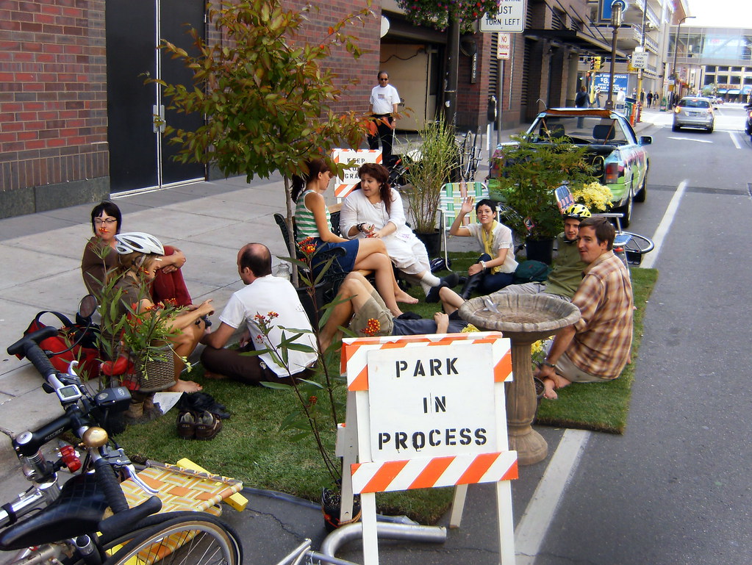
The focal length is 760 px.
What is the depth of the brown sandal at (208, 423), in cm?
446.9
